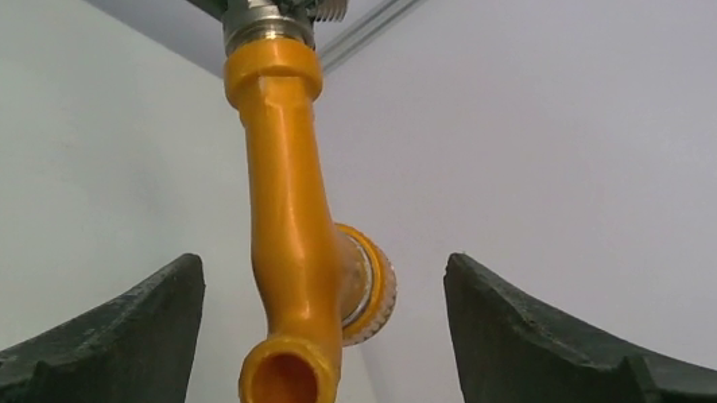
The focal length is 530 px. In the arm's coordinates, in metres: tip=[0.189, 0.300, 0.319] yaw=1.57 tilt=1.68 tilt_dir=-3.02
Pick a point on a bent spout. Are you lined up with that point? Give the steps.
Bent spout: pixel (324, 279)
Where the gripper would land if lowered straight down: (323, 264)
Error right in the image ≈ -0.014 m
Error up in the image ≈ -0.020 m
Image right, in the arm's axes = (cos(yaw), sin(yaw)) = (cos(1.57), sin(1.57)) = (0.001, 1.000)
Image up, in the arm's axes = (-sin(yaw), cos(yaw)) = (-1.000, 0.001)
Move = error right · image right + error up · image up = -0.014 · (0.001, 1.000) + (-0.020) · (-1.000, 0.001) = (0.020, -0.014) m
New position = tip + move = (0.189, 0.300) + (0.020, -0.014) = (0.209, 0.286) m
Distance to move = √(0.020² + (-0.014)²) = 0.024 m
Lined up (within 0.02 m)? 0.024 ≥ 0.02, so no
